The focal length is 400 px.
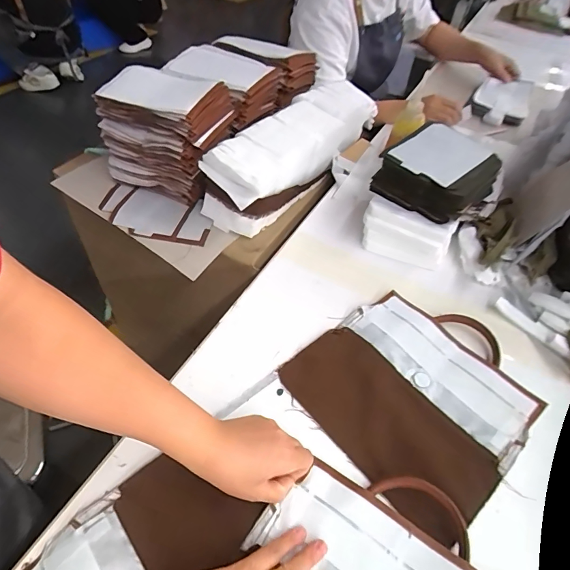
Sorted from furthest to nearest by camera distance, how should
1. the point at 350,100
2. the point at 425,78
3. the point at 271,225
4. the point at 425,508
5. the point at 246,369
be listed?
the point at 425,78, the point at 350,100, the point at 271,225, the point at 246,369, the point at 425,508

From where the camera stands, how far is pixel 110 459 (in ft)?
1.336

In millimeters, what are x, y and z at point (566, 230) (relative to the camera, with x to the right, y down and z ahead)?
(368, -71, 518)

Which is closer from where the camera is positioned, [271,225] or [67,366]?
[67,366]

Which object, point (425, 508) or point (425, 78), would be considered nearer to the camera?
point (425, 508)

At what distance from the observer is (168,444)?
0.327 meters

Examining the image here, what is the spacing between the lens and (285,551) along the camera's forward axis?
34.7 centimetres

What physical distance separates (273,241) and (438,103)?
47.7 centimetres

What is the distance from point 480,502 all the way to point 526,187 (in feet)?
1.678

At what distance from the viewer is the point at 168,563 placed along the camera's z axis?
35.0 centimetres

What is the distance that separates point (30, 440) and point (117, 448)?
15.86 inches

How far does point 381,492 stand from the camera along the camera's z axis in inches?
15.62

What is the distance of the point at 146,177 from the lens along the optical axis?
2.382 feet

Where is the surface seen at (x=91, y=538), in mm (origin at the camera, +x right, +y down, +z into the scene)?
(-173, 226, 354)

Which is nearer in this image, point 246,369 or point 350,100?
point 246,369

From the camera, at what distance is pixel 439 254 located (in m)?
0.601

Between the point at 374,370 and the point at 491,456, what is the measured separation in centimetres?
14.9

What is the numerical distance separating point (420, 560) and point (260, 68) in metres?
0.831

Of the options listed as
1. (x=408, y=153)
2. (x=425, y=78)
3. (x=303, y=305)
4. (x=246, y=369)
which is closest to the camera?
(x=246, y=369)

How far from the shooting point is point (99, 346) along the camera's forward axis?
308mm

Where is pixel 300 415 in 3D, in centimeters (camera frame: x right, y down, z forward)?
(1.7, 14.9, 45.2)

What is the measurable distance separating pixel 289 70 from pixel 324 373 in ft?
2.049

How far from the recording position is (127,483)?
1.280 ft
